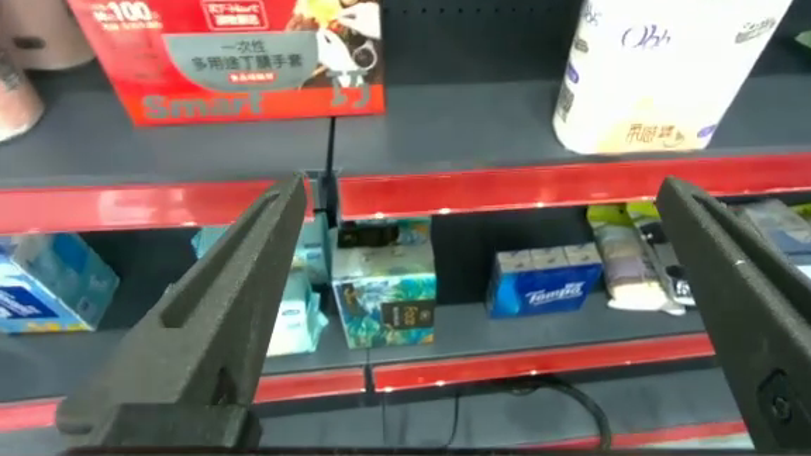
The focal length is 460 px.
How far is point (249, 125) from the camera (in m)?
0.444
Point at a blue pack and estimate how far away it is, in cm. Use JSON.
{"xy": [545, 279], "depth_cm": 68.9}
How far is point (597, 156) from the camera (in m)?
0.440
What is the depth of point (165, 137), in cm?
42.3
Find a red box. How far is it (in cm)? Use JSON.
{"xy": [233, 41], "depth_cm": 39.2}
